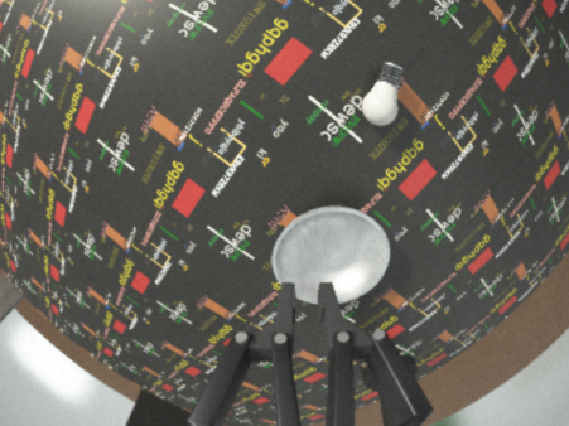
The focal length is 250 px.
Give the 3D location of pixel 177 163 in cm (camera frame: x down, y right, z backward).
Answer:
(-4.5, -9.7, -21.2)

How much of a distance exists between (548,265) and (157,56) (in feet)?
1.890

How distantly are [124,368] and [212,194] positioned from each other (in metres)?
0.508

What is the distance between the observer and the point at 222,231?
0.239 m

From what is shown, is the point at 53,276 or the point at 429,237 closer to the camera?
the point at 429,237

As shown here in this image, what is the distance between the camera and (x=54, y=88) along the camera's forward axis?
0.582ft

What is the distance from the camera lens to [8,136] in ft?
0.657

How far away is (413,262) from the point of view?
24.3 cm

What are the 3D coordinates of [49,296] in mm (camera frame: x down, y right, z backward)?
(173, -476, -338)

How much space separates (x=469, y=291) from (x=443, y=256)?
0.299 ft

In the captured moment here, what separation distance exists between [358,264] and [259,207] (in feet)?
0.359

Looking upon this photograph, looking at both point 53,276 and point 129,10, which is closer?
point 129,10

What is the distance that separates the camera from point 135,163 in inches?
8.40

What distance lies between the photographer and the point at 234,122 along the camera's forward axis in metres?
0.195

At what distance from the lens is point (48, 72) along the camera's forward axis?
168 millimetres

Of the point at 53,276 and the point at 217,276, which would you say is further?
the point at 53,276

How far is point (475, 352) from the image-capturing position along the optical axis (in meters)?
1.678
